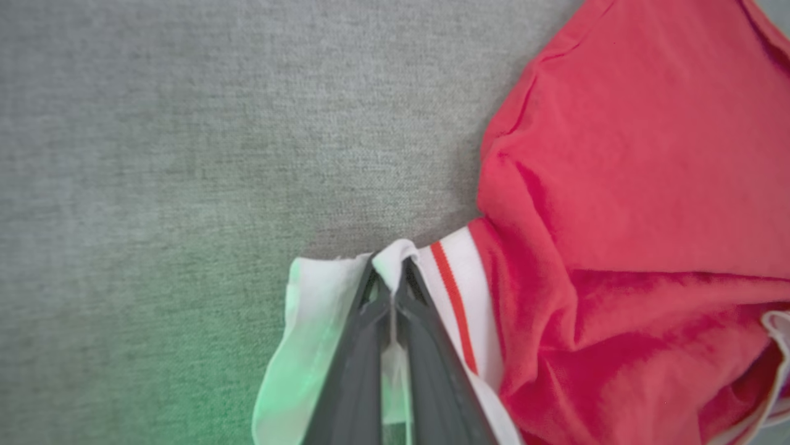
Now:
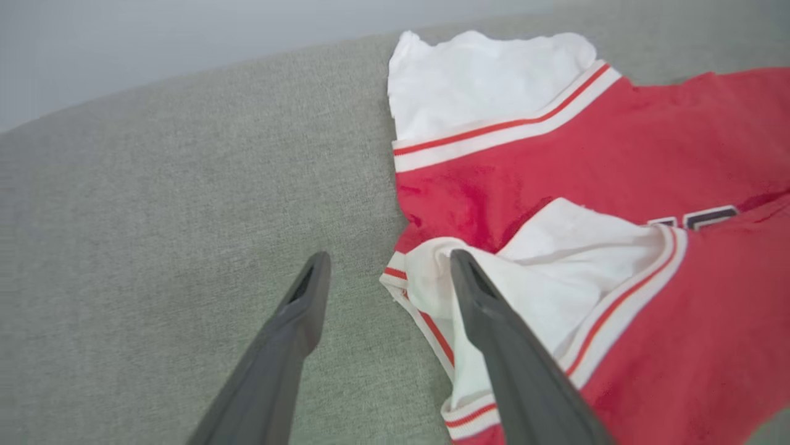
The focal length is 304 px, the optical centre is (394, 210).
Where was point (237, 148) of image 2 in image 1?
out of view
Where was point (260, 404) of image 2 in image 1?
on the gripper
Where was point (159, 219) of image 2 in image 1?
out of view
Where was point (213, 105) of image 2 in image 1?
out of view
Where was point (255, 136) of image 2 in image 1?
out of view
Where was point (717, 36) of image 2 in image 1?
out of view
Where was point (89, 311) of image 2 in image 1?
out of view
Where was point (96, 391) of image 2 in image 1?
out of view
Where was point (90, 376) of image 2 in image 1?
out of view
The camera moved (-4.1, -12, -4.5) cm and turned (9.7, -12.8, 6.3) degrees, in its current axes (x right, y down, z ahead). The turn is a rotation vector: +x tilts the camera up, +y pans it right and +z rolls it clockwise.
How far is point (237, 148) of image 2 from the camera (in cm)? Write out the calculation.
Match in image 1: out of view, so can't triangulate
Depth ~ 20.3 cm
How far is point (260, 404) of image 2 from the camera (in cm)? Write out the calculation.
Match in image 1: it moves with the camera, so can't triangulate
Depth ~ 5.6 cm
